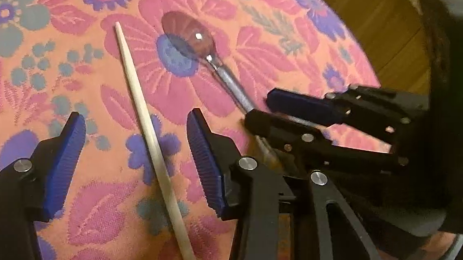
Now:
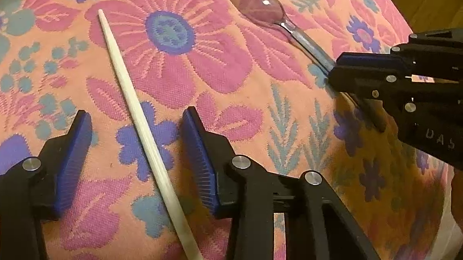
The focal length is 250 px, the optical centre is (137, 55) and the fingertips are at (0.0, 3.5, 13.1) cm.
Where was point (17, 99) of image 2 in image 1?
[29, 95]
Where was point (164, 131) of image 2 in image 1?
[168, 142]
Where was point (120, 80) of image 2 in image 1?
[133, 92]
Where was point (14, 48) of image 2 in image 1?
[27, 42]
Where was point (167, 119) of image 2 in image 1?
[171, 132]
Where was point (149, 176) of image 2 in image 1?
[154, 181]
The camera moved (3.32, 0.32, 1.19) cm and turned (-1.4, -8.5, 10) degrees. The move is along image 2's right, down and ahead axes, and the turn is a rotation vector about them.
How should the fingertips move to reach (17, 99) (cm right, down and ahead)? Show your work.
Same point in image 1: (29, 95)
Lens distortion: too large to triangulate
Depth by eye ≈ 13.6 cm
Right of the camera ≈ -7.2 cm
Down from the camera ≈ 2.6 cm
From the fingertips = (right, down, depth) - fingertips = (-7.2, 2.6, 13.6) - (0.0, 3.5, 13.1) = (-7.2, -0.9, 0.5) cm
Between the fingers? no
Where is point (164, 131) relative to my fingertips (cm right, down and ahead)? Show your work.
Same point in image 1: (168, 142)
Lens distortion: small
Corrected for the turn = (168, 142) rotated by (1.4, 8.5, -10) degrees = (221, 128)
Disparity in x = 221 - 164 = 57 px
Pixels from centre = 221 - 137 = 84 px
Depth = (focal length * move right - pixels from centre * move ahead) / disparity = (250 * 3.32 - 84 * 1.19) / 57 = (830 - 99.96) / 57 = 730.04 / 57 = 12.8 cm
Right of the camera = (x - centre x) * depth / focal length = (164 - 137) * 12.8 / 250 = 1.4 cm
Down from the camera = (y - centre y) * depth / focal length = (131 - 55) * 12.8 / 250 = 3.9 cm
From the fingertips = (right, down, depth) - fingertips = (1.4, 3.9, 12.8) - (0.0, 3.5, 13.1) = (1.4, 0.4, -0.3) cm
Between the fingers? yes
